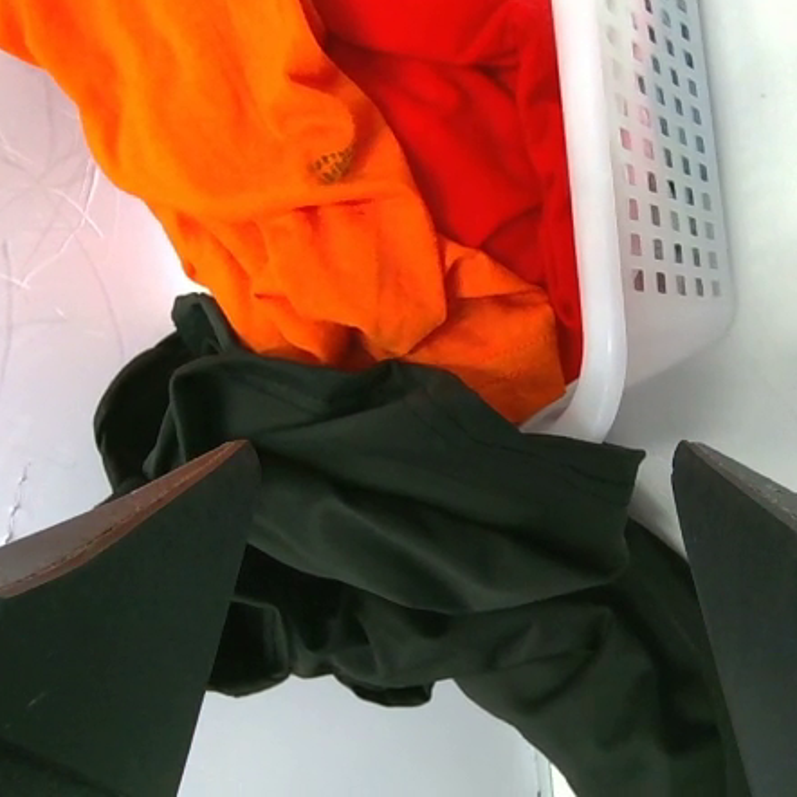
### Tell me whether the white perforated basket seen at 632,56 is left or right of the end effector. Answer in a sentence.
To bring the tool in line with the white perforated basket seen at 632,56, nudge it right.

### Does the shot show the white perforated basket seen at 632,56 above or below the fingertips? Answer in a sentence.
The white perforated basket seen at 632,56 appears above the fingertips in the shot.

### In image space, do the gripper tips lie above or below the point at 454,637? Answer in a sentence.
In the shot, the gripper tips are above the point at 454,637.

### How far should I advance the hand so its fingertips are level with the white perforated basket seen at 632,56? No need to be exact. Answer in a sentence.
The along-axis distance from the fingertips to the white perforated basket seen at 632,56 works out to 13cm.

